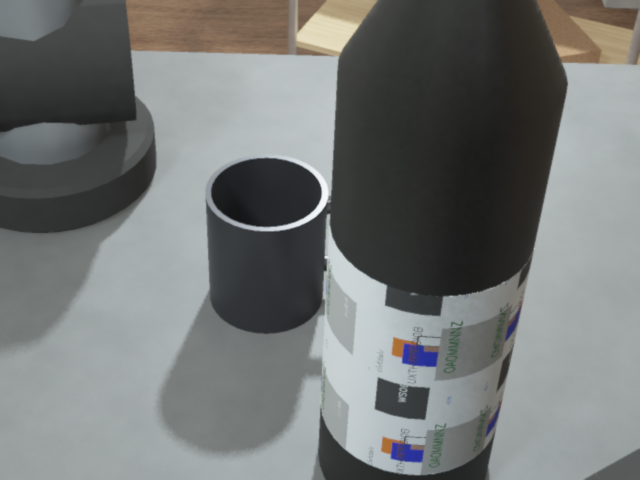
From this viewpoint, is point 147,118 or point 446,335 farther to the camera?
point 147,118

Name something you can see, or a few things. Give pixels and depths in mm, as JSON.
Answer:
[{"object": "mug", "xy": [266, 259], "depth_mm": 606}]

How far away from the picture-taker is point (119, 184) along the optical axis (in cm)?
70.3

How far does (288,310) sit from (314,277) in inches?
0.94

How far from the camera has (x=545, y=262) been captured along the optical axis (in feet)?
2.292

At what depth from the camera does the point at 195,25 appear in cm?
239.9

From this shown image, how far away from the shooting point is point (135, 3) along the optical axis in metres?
2.462

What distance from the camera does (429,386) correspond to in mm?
483

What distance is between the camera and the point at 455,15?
38.8 centimetres

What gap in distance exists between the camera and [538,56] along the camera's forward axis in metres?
0.403

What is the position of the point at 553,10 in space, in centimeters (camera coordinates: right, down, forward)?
(35.8, -35.2, 172.5)

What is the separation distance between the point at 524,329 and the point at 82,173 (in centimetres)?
28.4

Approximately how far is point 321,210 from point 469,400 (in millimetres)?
156

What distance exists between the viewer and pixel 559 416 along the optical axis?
605mm

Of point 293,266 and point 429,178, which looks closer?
point 429,178

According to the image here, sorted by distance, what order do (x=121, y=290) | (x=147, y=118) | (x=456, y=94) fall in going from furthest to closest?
(x=147, y=118) > (x=121, y=290) > (x=456, y=94)

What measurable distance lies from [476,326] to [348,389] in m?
0.074

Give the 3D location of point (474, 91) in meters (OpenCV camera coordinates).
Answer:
(0.054, -0.052, 0.393)
